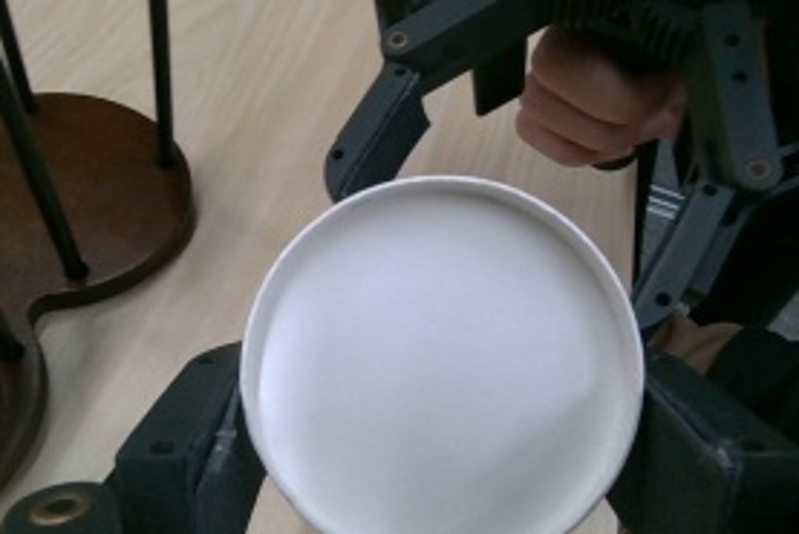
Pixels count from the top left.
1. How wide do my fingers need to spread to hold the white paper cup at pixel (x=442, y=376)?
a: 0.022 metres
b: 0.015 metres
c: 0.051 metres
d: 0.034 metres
c
